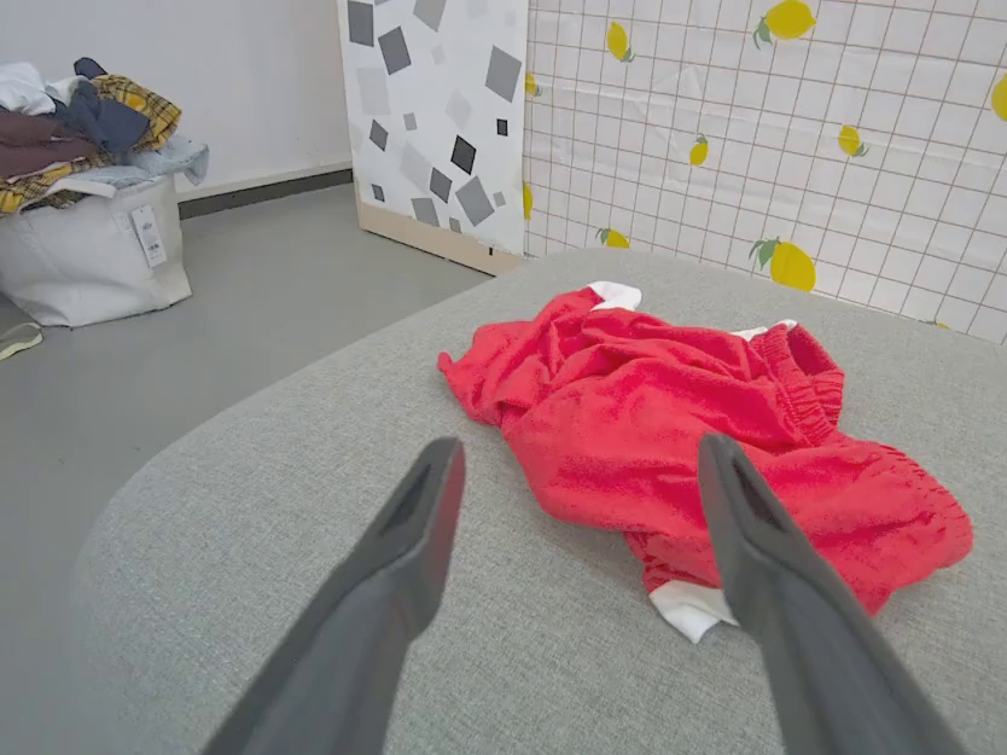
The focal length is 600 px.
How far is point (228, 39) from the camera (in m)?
1.39
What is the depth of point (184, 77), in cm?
136.0
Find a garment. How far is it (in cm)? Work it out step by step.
Pixel: (21, 143)
Edges: (7, 178), (14, 112)
Size in pixels = √((14 − 7)² + (178 − 112)²) = 66 px
True size ≈ 9.9 cm
Distance from the camera = focal length × true size ÷ size in pixels = 600 × 9.9 ÷ 66 = 90.0 cm
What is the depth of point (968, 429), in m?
0.33
